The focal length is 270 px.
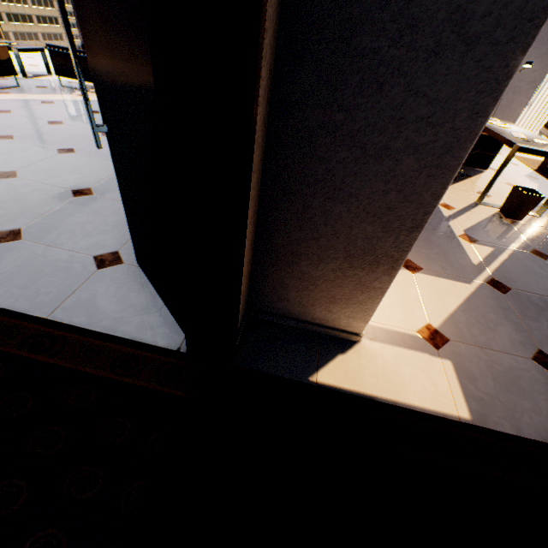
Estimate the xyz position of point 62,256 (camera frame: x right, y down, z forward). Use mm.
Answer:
(-1440, -119, 1861)

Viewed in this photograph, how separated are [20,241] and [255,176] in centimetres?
193

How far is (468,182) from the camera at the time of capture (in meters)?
4.30

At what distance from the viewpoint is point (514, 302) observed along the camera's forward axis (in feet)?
7.20

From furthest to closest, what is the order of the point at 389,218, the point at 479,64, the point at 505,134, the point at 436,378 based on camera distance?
the point at 505,134 > the point at 436,378 > the point at 389,218 > the point at 479,64

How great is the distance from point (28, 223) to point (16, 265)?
0.49 m

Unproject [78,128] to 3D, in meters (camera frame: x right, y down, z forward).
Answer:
(-2.60, -1.93, 3.64)

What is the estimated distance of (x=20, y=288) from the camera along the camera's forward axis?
1617 mm

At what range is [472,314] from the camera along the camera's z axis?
201cm

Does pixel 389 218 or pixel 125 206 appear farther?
pixel 125 206

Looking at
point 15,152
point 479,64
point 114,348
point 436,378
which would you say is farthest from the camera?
point 15,152

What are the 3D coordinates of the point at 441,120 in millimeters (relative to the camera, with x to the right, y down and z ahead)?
(553, -508, 906)

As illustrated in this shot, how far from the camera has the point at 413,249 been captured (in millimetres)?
2578

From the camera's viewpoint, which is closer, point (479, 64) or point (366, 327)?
point (479, 64)

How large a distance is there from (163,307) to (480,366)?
197 centimetres

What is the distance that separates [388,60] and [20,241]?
2413mm

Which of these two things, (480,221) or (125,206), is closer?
(125,206)

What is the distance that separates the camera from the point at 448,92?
858mm

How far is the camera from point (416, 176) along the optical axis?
1030 millimetres

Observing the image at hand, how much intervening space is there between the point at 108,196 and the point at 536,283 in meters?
3.94

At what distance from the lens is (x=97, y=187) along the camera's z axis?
260 centimetres

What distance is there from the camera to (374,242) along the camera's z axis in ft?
4.06

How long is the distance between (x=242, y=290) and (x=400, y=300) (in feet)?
4.16
